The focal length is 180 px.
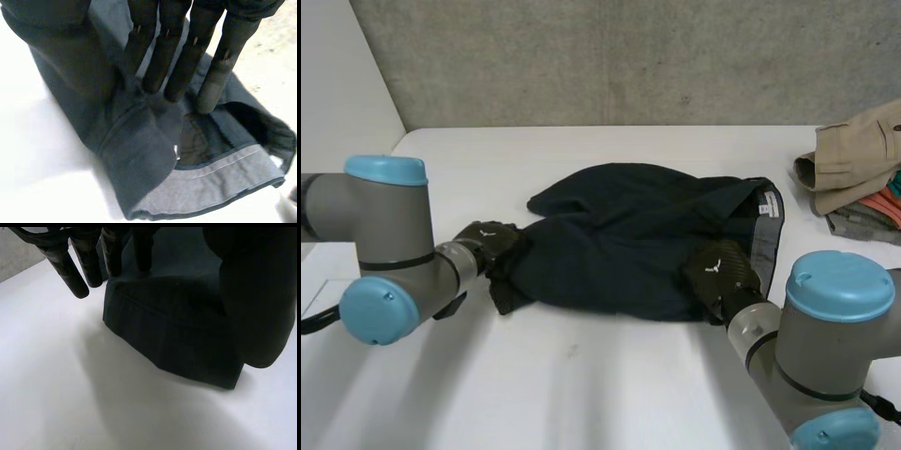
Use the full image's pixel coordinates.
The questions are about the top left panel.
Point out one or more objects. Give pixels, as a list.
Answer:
- grey waistband (218, 180)

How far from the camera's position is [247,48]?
0.595m

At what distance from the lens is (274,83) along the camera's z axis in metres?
0.563

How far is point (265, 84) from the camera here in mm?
578
